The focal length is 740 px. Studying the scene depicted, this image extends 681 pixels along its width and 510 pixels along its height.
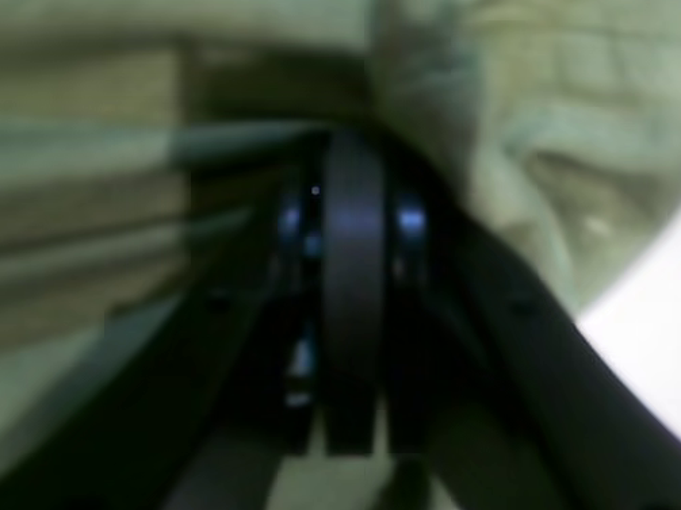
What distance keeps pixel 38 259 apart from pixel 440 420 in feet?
0.213

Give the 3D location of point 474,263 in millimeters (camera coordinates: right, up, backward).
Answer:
(16, -1, -89)

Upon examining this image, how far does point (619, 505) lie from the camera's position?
0.186ft

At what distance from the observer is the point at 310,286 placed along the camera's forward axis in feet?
0.314

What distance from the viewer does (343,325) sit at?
9.2 cm

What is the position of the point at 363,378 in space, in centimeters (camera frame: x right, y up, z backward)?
(0.3, -1.6, -9.4)

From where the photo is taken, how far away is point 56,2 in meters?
0.102

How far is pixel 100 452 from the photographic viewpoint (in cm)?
6.3

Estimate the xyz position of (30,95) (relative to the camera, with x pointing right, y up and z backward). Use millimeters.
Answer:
(-43, 22, -104)

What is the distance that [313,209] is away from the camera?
0.100 meters

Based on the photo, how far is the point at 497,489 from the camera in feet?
0.245

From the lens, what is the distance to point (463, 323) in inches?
3.23

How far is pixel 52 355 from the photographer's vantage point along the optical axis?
120 mm
